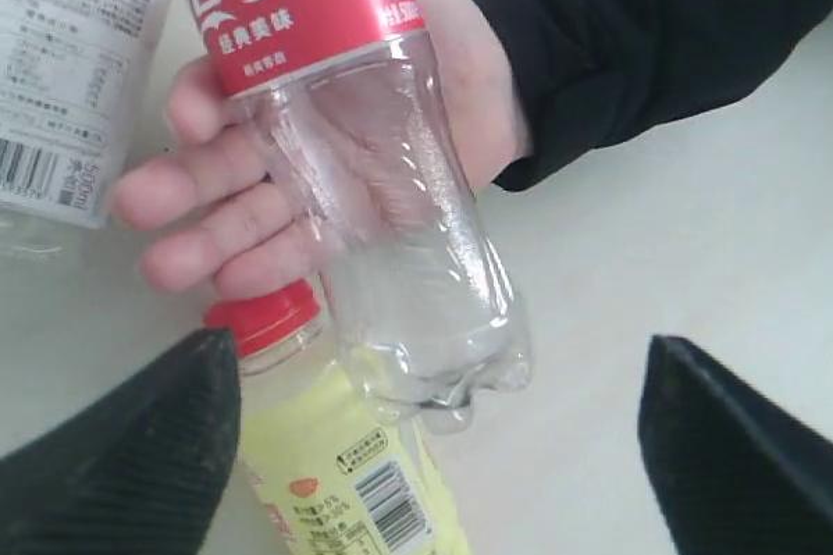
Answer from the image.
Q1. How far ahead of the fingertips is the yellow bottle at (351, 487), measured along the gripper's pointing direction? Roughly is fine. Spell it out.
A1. Four inches

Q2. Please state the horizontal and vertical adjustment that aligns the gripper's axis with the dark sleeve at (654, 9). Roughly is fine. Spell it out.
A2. Right four inches, up two inches

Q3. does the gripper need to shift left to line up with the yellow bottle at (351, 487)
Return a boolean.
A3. True

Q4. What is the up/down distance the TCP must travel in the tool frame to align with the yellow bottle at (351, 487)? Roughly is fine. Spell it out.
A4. Down four inches

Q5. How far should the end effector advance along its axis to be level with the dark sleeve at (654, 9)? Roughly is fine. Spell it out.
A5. Eight inches

